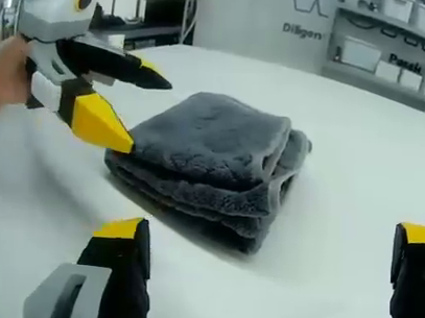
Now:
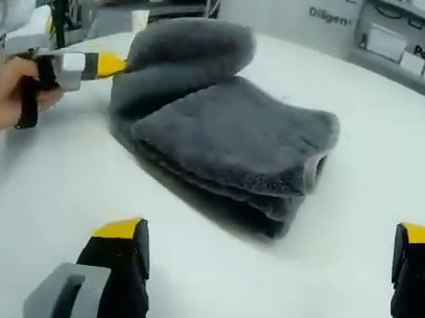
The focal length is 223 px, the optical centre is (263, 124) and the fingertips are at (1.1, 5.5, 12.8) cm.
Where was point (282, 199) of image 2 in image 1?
[251, 218]
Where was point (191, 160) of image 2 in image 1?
[167, 184]
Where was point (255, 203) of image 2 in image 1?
[227, 222]
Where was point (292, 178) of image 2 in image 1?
[257, 199]
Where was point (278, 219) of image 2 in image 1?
[249, 236]
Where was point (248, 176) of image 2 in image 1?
[217, 198]
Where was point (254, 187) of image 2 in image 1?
[223, 208]
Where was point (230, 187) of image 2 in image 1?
[203, 208]
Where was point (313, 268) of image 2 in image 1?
[290, 281]
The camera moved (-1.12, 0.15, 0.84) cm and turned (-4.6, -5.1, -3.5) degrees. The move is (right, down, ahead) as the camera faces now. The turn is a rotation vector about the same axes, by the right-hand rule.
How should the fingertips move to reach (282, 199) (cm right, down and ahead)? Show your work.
In image 1: (251, 218)
Lens distortion: too large to triangulate
Estimated depth ~ 14.7 cm
Right of the camera ~ 1.3 cm
Down from the camera ~ 5.2 cm
Offset = (right, down, depth) - fingertips = (1.3, 5.2, 14.7) - (1.1, 5.5, 12.8) = (0.2, -0.3, 1.9) cm
Between the fingers? no
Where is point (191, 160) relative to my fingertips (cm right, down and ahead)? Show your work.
In image 1: (167, 184)
Lens distortion: too large to triangulate
Estimated depth ~ 16.4 cm
Right of the camera ~ -5.6 cm
Down from the camera ~ 2.8 cm
Offset = (right, down, depth) - fingertips = (-5.6, 2.8, 16.4) - (1.1, 5.5, 12.8) = (-6.7, -2.7, 3.6) cm
Between the fingers? no
